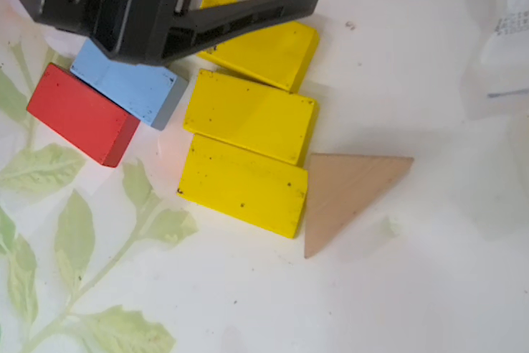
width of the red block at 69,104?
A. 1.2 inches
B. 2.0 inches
A
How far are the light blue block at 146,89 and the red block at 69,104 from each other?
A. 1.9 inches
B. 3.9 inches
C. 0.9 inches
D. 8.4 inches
A
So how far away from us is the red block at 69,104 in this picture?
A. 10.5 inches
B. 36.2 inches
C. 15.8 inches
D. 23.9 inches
A
